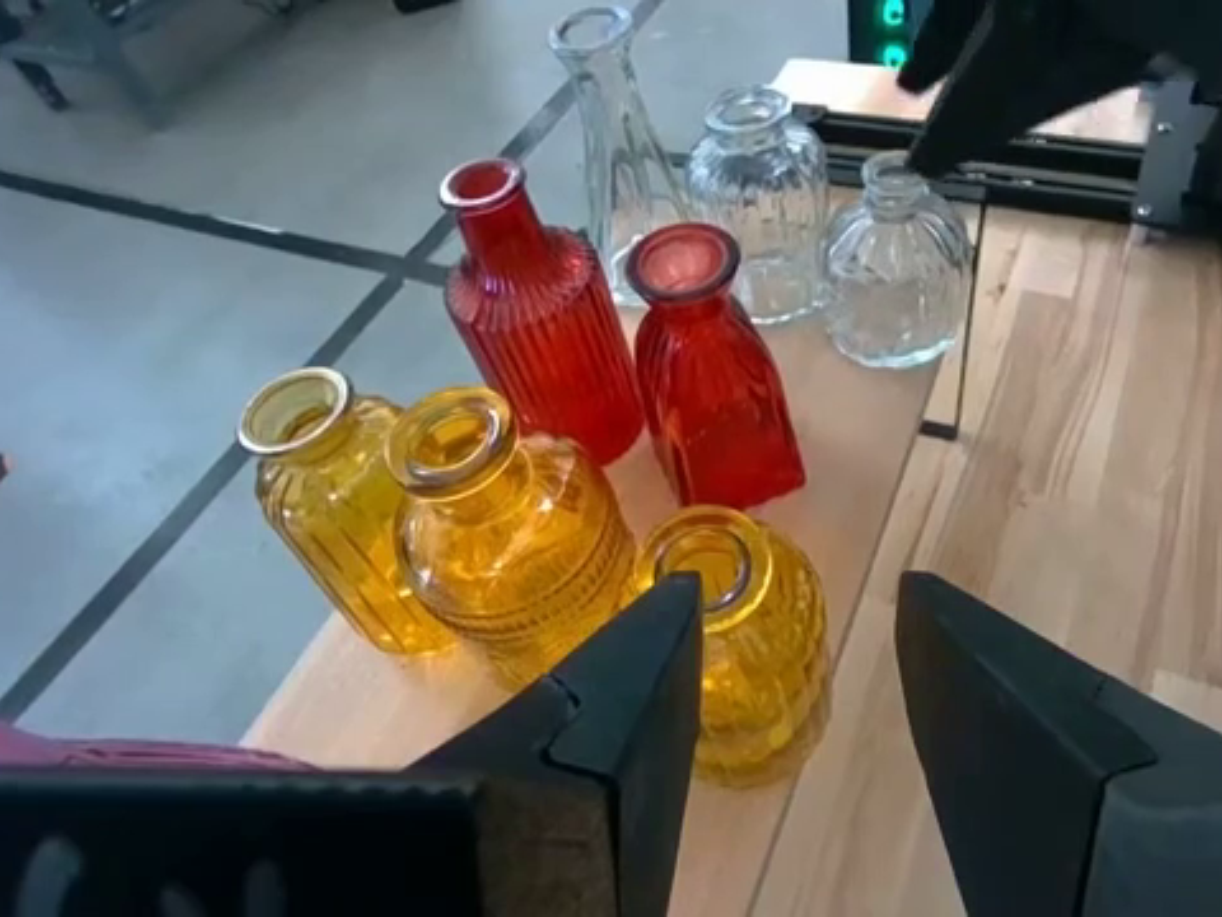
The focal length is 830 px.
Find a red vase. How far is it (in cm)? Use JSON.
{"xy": [530, 294], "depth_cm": 28.9}
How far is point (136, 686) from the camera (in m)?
1.531
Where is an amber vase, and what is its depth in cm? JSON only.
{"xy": [314, 429], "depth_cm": 24.3}
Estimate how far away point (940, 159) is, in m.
0.268
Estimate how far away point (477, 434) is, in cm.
20.9
